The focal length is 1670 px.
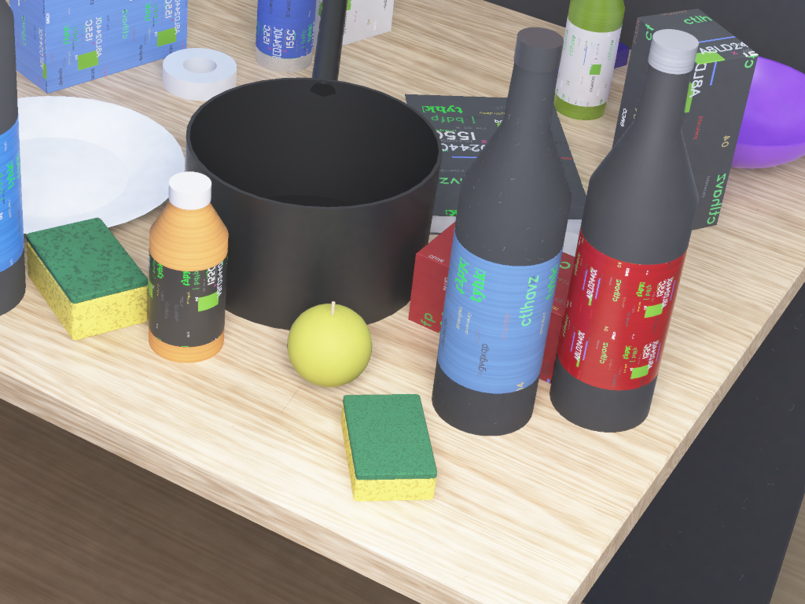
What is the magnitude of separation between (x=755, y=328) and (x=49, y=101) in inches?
25.77

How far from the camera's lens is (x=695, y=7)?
1737 millimetres

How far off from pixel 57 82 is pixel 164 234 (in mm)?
419

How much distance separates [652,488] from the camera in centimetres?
119.7

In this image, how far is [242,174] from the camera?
1.405 meters

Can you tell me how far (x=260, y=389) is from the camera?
122.6cm

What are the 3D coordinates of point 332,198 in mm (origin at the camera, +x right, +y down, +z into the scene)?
(-60, -89, 1440)

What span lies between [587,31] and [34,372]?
0.630m

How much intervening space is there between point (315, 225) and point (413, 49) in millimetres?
509

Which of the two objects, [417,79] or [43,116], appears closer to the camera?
[43,116]

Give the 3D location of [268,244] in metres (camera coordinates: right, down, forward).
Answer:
(-0.100, -0.043, 1.243)

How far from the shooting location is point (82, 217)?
1372 mm

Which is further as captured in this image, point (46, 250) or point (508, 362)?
point (46, 250)

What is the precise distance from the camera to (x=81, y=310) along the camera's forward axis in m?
1.236

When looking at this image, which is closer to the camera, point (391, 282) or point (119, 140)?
point (391, 282)

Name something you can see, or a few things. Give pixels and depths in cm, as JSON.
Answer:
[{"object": "bottle", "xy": [505, 256], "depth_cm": 111.6}, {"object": "sponge", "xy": [87, 278], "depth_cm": 124.8}]

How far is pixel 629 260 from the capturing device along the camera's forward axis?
1.136m

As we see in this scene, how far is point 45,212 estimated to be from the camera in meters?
1.380
